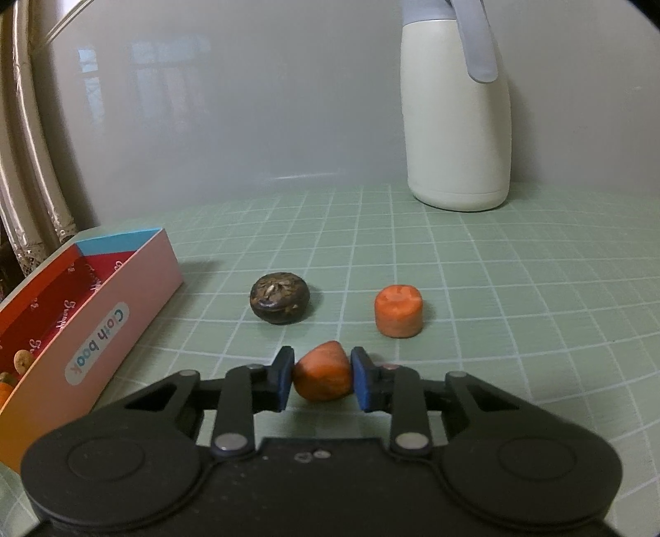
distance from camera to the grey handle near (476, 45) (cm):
17.1
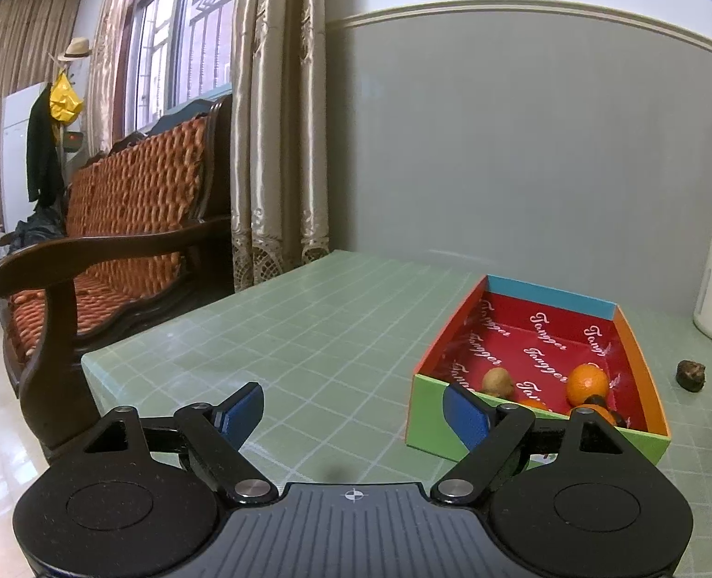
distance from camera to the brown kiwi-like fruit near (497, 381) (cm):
24.0
